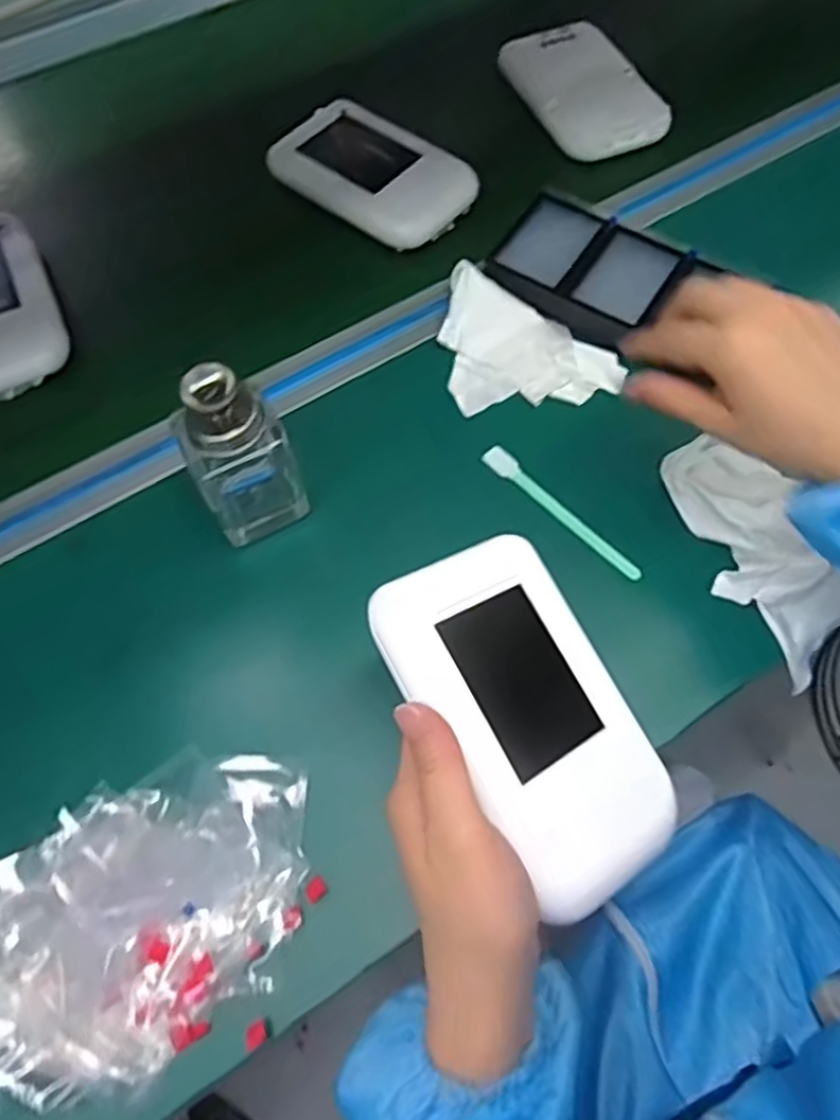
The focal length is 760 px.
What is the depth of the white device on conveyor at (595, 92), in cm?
63.6
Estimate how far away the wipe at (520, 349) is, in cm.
51.9
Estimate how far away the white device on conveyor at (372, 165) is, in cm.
58.8
